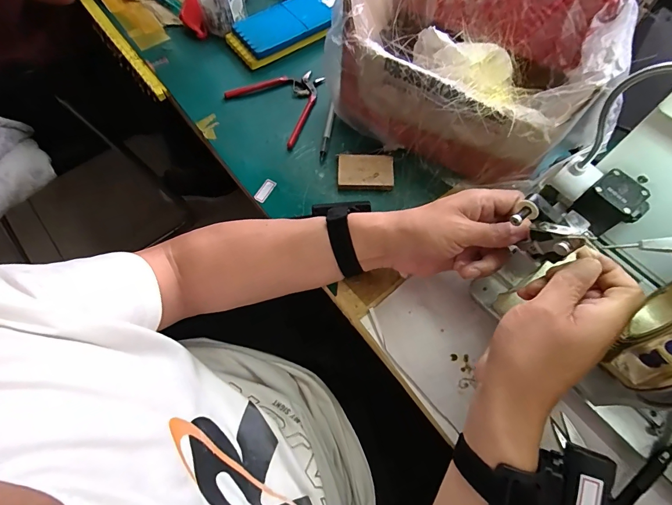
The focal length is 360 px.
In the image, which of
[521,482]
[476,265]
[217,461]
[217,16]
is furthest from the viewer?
[217,16]

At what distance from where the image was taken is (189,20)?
57.5cm

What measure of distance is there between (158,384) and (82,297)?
0.092 metres

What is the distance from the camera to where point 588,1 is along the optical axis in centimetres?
39.7

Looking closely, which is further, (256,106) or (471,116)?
(256,106)

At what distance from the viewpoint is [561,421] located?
1.188 feet

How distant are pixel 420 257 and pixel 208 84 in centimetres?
40.7

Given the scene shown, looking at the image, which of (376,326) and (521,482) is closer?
(521,482)

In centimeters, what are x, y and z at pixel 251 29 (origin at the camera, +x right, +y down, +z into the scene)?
(-13.4, -35.1, 57.6)

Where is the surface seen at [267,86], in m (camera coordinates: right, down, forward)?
(-0.102, -0.246, 0.542)

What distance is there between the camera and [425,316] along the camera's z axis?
1.342ft

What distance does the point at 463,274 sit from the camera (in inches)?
14.02

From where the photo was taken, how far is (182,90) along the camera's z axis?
52.8 cm

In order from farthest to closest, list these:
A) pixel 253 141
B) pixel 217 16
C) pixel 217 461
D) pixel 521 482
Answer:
pixel 217 16
pixel 253 141
pixel 217 461
pixel 521 482

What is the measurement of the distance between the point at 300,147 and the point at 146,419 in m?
0.368

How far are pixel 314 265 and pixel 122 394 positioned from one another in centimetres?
19.7

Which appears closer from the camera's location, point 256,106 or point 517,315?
point 517,315

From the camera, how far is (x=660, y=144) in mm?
334

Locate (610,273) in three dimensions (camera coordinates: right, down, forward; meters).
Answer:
(0.220, 0.017, 0.292)

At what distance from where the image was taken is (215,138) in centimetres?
50.4

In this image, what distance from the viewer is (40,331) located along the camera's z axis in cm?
24.7

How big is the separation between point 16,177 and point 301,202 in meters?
0.573

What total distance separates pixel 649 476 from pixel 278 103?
59.4 cm
